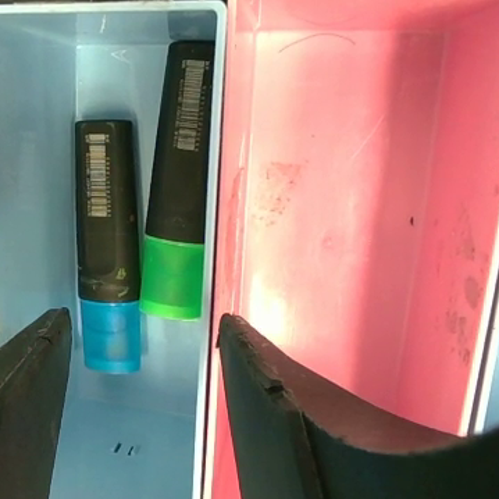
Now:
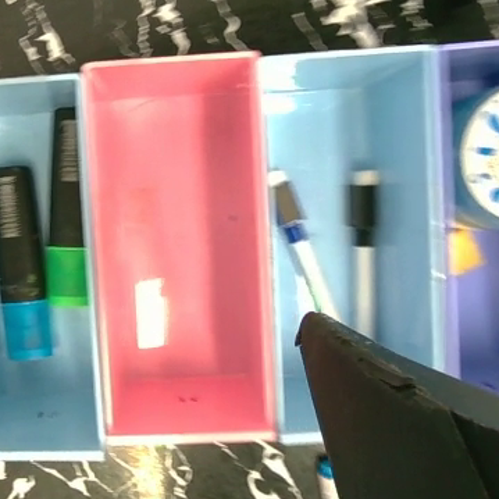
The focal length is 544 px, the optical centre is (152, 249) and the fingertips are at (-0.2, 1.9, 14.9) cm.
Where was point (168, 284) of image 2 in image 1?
[303, 301]
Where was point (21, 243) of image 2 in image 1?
[110, 226]
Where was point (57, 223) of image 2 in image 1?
[159, 204]
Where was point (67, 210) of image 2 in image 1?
[176, 189]
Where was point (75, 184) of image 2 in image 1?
[197, 155]
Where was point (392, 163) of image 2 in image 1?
out of view
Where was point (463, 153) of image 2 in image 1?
out of view
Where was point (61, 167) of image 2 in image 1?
[176, 128]
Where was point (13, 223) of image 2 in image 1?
[102, 198]
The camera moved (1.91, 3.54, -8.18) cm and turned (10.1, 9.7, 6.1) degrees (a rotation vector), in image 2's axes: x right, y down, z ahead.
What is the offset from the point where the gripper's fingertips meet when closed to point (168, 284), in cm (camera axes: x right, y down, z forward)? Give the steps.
Same point in image 1: (303, 301)
Lens distortion: small
Without the rotation = (303, 301) rotated by (-10.1, -9.7, -6.1) degrees = (220, 385)
Shift in y = 385 - 284 = 101 px
Pixels from centre = 385 - 249 = 136 px
Depth = (focal length * move down - pixels from centre * move ahead) / shift = (544 * 3.54 - 136 * (-8.18)) / 101 = (1925.76 - (-1112.48)) / 101 = 3038.24 / 101 = 30.1 cm
Right of the camera = (x - centre x) * depth / focal length = (168 - 152) * 30.1 / 544 = 0.9 cm
Down from the camera = (y - centre y) * depth / focal length = (284 - 249) * 30.1 / 544 = 1.9 cm
From the fingertips = (right, down, depth) - fingertips = (0.9, 1.9, 30.1) - (-0.2, 1.9, 14.9) = (1.1, 0.0, 15.2) cm
Is that point where the fingertips would close? no
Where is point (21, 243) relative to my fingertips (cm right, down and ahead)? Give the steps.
Same point in image 1: (110, 226)
Lens distortion: small
Without the rotation = (110, 226) rotated by (-10.1, -9.7, -6.1) degrees = (17, 333)
Shift in y = 333 - 243 = 90 px
Pixels from centre = 333 - 249 = 84 px
Depth = (focal length * move down - pixels from centre * move ahead) / shift = (544 * 3.54 - 84 * (-8.18)) / 90 = (1925.76 - (-687.12)) / 90 = 2612.88 / 90 = 29.0 cm
Right of the camera = (x - centre x) * depth / focal length = (21 - 152) * 29.0 / 544 = -7.0 cm
Down from the camera = (y - centre y) * depth / focal length = (243 - 249) * 29.0 / 544 = -0.3 cm
From the fingertips = (right, down, depth) - fingertips = (-7.0, -0.3, 29.0) - (-0.2, 1.9, 14.9) = (-6.8, -2.2, 14.1) cm
Is that point where the fingertips would close? no
